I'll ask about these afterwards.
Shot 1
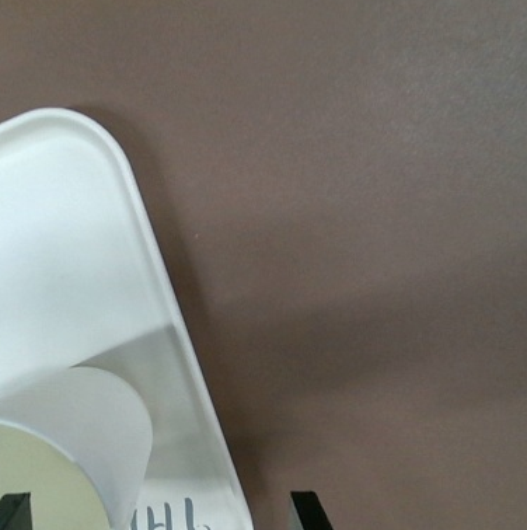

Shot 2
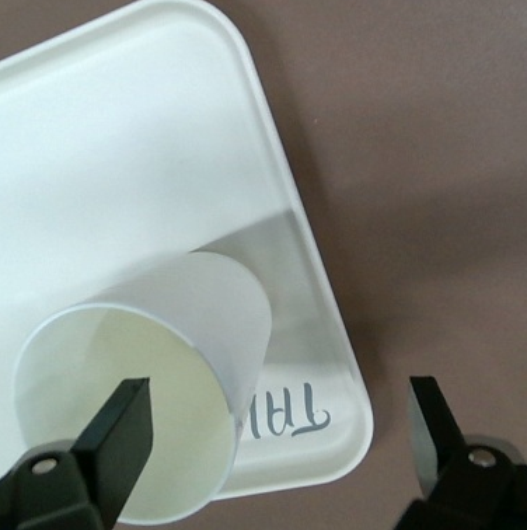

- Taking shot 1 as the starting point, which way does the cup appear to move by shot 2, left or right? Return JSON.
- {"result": "right"}
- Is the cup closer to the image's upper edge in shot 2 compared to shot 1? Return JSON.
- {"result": "yes"}
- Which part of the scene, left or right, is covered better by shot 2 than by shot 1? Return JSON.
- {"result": "left"}
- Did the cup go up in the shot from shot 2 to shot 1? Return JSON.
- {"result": "no"}
